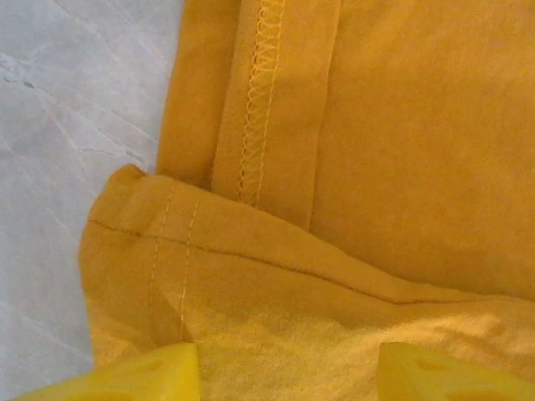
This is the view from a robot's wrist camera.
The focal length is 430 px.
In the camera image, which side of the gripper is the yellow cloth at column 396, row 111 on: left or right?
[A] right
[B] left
[A]
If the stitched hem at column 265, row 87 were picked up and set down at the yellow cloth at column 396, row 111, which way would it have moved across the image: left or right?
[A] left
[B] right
[B]
